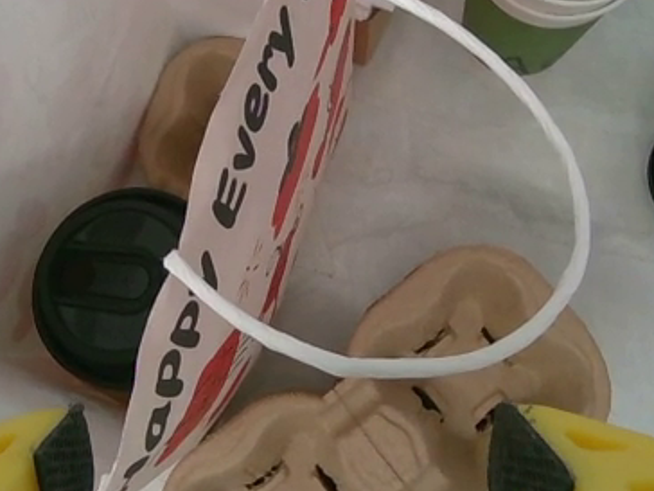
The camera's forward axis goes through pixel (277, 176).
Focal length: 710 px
How would the fingertips need to move, in millimeters along the camera axes x right, y down, z forward, to reach the pulp carrier? Give x, y, z. (-51, -77, 322)
xyz of the takeout coffee relative to the camera, in millimeters, axes x right, y down, z forward. (-73, 49, 308)
